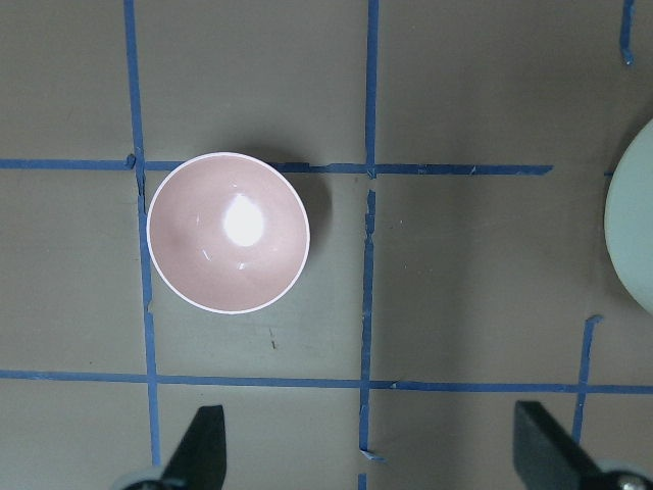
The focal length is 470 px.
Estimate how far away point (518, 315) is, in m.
0.508
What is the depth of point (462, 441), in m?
0.536
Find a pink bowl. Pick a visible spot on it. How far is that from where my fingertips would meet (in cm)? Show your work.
Where the fingertips would meet: at (365, 416), depth ≈ 16.0 cm
Pink bowl: at (230, 235), depth ≈ 49.6 cm
Ahead = object depth − fingertip depth = 49.6 − 16.0 = 33.6 cm
Right of the fingertips ≈ -11.8 cm
Down from the fingertips ≈ -6.8 cm
Distance = √(ahead² + right² + down²) = √(33.6² + (-11.8)² + (-6.8)²) = 36.3 cm
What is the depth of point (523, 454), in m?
0.138
